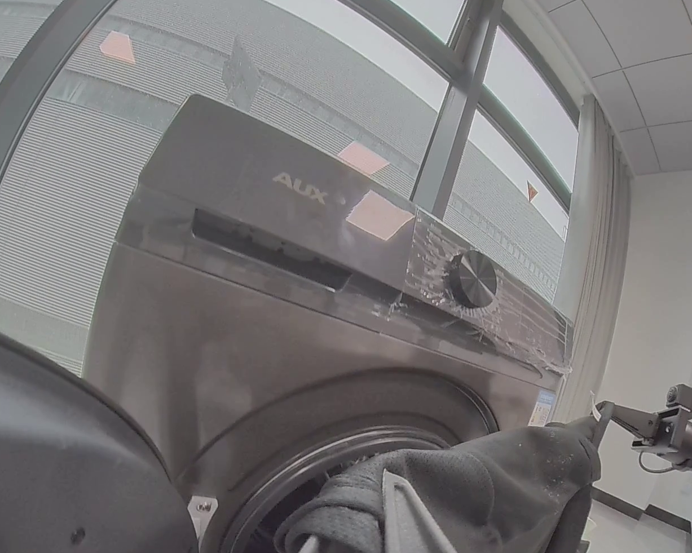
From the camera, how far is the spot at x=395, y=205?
10.1 in

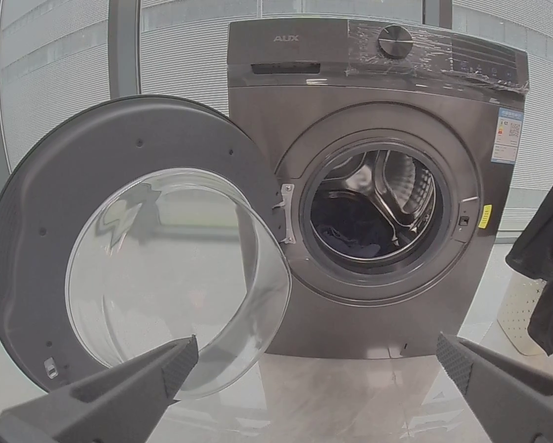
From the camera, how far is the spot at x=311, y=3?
35.6 in

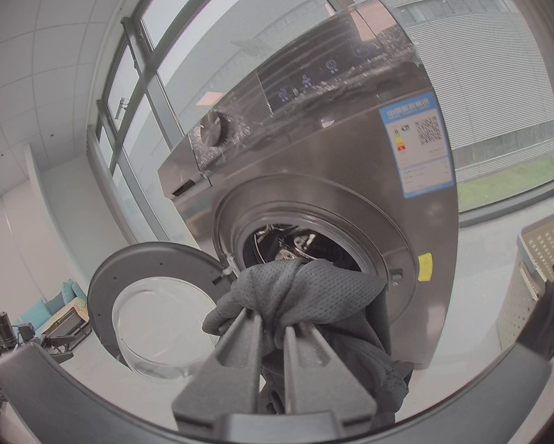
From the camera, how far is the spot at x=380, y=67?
4.8 in

